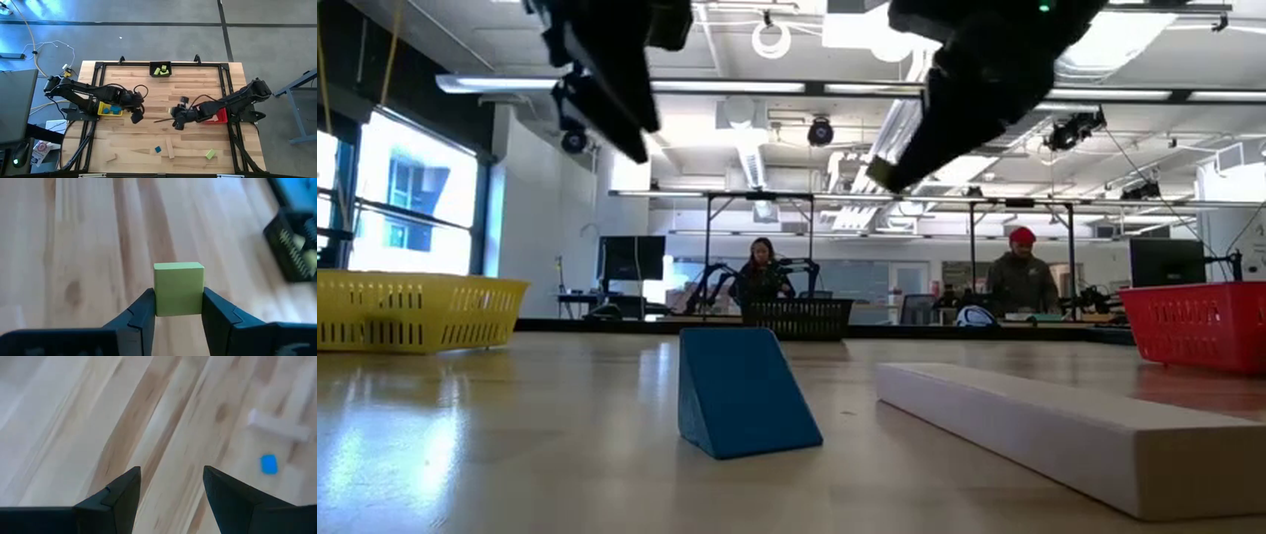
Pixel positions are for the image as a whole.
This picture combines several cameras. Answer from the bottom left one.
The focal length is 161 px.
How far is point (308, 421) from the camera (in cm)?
32.1
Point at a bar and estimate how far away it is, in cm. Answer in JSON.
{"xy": [277, 425], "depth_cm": 30.1}
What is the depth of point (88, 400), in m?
0.248
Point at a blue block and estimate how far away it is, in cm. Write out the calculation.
Position in the image: (268, 463)
Opposite edges: (268, 454), (269, 474)
Apparent span = √((269 − 268)² + (474 − 454)²) = 20 px
True span ≈ 3.6 cm
Distance = focal length × true span / apparent span = 161 × 3.6 / 20 = 29.0 cm
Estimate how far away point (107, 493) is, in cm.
6.8
